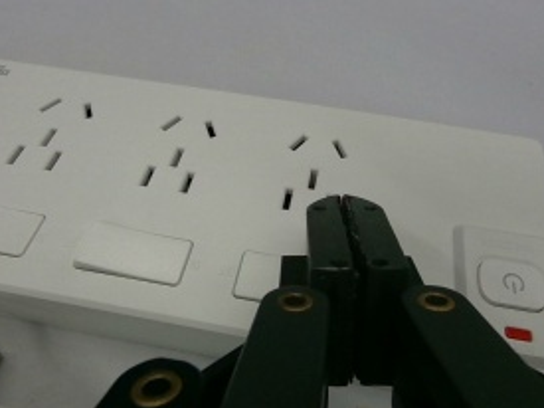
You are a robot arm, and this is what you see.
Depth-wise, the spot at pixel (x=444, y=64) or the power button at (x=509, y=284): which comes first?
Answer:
power button at (x=509, y=284)
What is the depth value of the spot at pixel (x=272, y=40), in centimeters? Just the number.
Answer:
21.3
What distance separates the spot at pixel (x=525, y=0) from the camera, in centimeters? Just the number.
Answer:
23.5
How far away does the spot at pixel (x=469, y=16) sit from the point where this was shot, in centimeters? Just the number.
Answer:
22.5
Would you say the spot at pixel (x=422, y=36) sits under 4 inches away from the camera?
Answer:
No.
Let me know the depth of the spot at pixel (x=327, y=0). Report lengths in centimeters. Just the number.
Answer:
23.4
